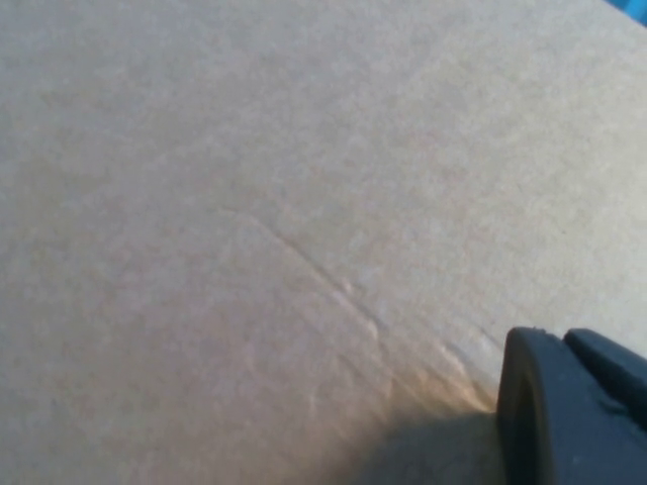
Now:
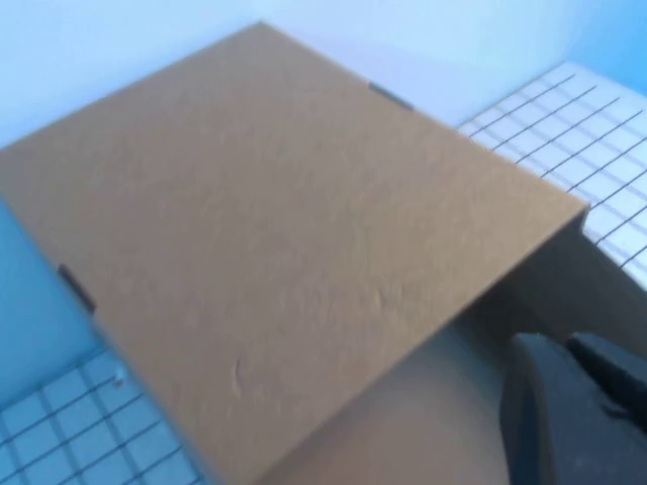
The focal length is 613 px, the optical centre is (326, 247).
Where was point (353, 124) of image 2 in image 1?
out of view
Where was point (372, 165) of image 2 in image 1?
[390, 46]
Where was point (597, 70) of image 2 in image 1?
out of view
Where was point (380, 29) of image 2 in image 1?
out of view
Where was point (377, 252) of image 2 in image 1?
[455, 265]
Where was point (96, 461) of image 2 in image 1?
out of view
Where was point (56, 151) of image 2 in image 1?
out of view
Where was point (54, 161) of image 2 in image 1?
out of view
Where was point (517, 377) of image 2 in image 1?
on the gripper
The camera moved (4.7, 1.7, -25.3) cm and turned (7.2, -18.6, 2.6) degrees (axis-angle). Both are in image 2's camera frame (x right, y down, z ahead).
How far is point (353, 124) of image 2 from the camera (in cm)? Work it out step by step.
In image 1: out of view, so can't triangulate
Depth by eye ≈ 46.5 cm
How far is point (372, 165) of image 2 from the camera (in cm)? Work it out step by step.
In image 1: (390, 46)
Lens distortion: small
With the camera's turn undone = (390, 46) rotated by (-7.2, 18.6, -2.6) degrees = (592, 108)
Parallax in x = 592 - 372 = 220 px
Pixels from centre = 592 - 326 = 266 px
Depth = (focal length · move right - pixels from centre · move ahead) / parallax = (613 · 4.7 - 266 · (-25.3)) / 220 = (2881.1 - (-6729.8)) / 220 = 9610.9 / 220 = 43.7 cm
